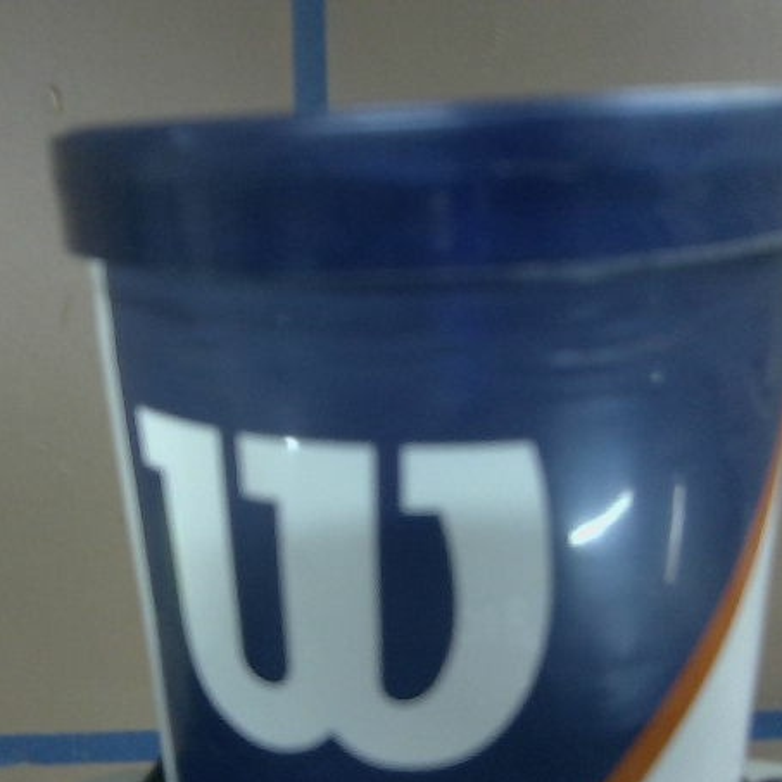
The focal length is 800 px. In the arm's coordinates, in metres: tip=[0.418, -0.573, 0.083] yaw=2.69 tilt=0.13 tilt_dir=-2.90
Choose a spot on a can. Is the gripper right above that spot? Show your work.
Can: at (461, 518)
Spot straight below the gripper: (390, 637)
Offset right in the picture ≈ 0.023 m
Offset up in the picture ≈ 0.028 m
Picture right, in the arm's axes = (cos(yaw), sin(yaw)) = (cos(2.69), sin(2.69)) = (-0.900, 0.436)
Picture up, in the arm's axes = (-sin(yaw), cos(yaw)) = (-0.436, -0.900)
Move = offset right × picture right + offset up × picture up = 0.023 × (-0.900, 0.436) + 0.028 × (-0.436, -0.900) = (-0.033, -0.015) m
Target = tip + move = (0.418, -0.573) + (-0.033, -0.015) = (0.385, -0.588) m
Length of the move = √((-0.033)² + (-0.015)²) = 0.036 m
Lined up (within 0.02 m)? 0.036 ≥ 0.02, so no
